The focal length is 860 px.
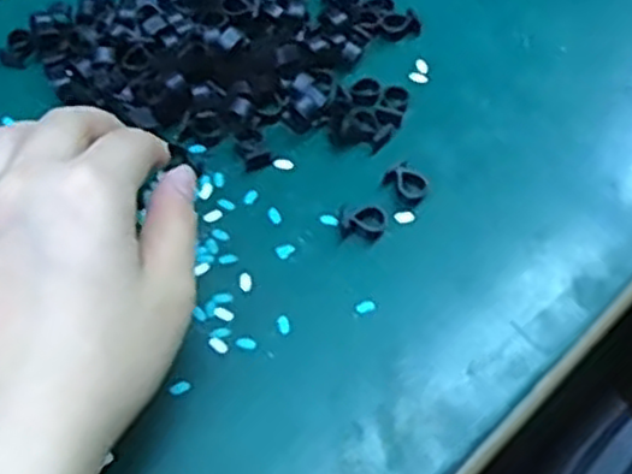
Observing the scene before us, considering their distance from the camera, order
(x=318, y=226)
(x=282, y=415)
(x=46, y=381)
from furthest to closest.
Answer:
(x=318, y=226)
(x=282, y=415)
(x=46, y=381)

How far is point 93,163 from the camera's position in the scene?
26.1 cm

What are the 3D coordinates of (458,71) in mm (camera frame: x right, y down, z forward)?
(64, -75, 394)

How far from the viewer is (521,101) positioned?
38.9 cm

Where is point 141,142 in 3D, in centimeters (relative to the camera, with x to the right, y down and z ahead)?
(-6.0, -3.2, 29.0)

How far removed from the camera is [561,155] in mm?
374

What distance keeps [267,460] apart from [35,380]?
0.317 feet

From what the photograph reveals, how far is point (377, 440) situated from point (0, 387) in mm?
132

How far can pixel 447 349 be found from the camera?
1.062 feet

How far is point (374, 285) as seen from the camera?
335 mm

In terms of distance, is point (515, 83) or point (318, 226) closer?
point (318, 226)

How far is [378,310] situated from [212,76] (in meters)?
0.12

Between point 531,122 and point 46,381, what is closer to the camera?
point 46,381

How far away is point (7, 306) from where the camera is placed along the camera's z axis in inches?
9.46

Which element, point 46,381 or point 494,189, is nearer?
point 46,381

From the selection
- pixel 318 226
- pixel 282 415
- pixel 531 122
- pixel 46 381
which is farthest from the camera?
pixel 531 122

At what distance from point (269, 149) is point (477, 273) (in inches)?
3.87

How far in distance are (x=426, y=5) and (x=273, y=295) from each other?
168 millimetres

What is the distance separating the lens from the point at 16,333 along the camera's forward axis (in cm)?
23.6

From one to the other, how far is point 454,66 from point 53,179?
0.21 m

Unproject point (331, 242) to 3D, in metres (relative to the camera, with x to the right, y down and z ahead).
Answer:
(0.006, 0.002, 0.344)

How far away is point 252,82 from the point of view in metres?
0.37

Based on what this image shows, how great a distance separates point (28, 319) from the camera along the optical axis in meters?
0.24
